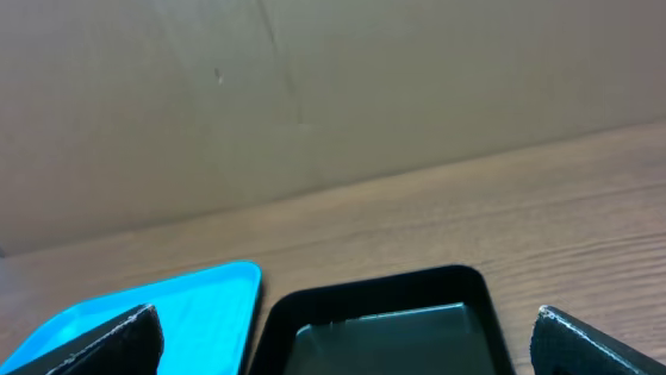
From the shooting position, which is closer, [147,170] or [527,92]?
[527,92]

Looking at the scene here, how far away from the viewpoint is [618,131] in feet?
1.78

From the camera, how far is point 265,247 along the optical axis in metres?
0.55

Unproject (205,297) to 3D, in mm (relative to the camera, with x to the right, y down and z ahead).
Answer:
(-154, 133, 473)

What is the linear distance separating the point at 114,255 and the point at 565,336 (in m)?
0.75

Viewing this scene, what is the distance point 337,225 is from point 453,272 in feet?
0.78

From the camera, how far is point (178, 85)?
2.009 ft

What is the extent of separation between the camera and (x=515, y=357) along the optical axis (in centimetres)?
28.0

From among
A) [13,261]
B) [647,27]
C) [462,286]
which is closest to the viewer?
[462,286]

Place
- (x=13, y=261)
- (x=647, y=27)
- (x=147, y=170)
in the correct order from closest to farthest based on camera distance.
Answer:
1. (x=647, y=27)
2. (x=147, y=170)
3. (x=13, y=261)

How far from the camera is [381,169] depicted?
0.64 metres

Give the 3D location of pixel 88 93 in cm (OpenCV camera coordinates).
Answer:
(-40.1, -15.5, 64.0)

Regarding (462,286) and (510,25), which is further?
(510,25)

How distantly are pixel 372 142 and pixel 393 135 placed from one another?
3.6 cm

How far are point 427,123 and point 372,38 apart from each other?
15.1cm

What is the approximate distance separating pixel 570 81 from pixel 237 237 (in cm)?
54.0

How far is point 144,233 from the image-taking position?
0.73 m

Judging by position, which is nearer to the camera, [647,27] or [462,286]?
[462,286]

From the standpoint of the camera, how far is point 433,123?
590 millimetres

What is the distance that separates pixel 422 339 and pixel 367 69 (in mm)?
392

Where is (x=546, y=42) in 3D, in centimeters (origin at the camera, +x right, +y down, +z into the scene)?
(29.3, -20.0, 51.6)

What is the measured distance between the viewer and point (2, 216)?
2.621 feet

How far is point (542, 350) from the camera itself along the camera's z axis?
89 millimetres
